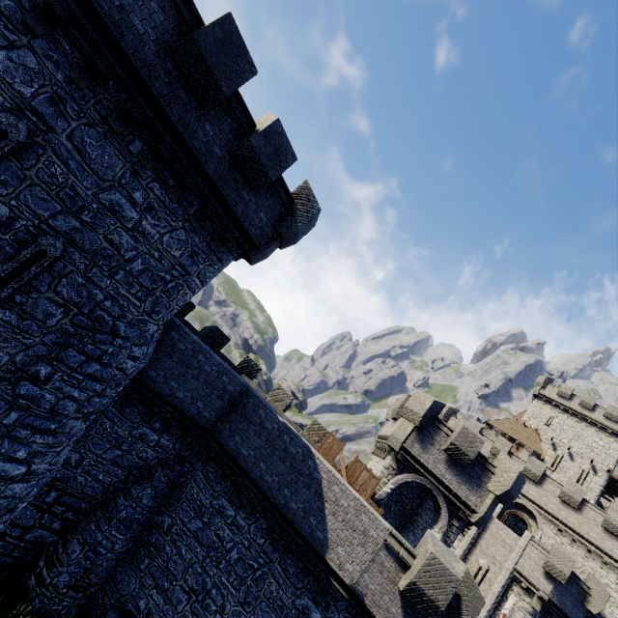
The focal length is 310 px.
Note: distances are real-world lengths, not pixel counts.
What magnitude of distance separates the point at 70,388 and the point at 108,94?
784 centimetres

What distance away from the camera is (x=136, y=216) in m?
8.72

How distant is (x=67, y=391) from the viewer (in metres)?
8.79

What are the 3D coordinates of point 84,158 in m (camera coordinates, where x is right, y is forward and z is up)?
(-5.52, 7.59, 3.69)

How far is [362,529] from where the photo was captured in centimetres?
1247

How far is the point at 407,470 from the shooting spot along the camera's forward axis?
17.3 metres

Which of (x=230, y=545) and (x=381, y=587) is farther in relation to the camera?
(x=230, y=545)

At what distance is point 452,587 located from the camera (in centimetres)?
1122

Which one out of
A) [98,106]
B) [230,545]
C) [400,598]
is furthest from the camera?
[230,545]

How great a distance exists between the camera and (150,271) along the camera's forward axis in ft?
31.0

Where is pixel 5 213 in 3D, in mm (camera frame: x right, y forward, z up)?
(-6968, 7090, 2182)

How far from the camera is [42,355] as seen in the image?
8.52 meters

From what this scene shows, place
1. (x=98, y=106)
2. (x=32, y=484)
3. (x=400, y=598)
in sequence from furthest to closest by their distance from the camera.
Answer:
(x=400, y=598), (x=32, y=484), (x=98, y=106)

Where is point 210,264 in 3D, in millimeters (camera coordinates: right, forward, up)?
(-3358, 10586, 1538)

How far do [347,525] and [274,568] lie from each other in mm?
3411

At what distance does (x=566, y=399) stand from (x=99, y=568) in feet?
174

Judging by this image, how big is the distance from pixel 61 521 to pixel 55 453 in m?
5.62

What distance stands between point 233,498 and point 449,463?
11.5 metres

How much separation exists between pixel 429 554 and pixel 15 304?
614 inches

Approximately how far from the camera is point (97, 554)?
1185 cm

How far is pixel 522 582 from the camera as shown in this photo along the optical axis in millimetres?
22859

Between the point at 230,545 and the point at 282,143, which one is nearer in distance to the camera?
the point at 282,143

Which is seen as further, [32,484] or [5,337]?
[32,484]
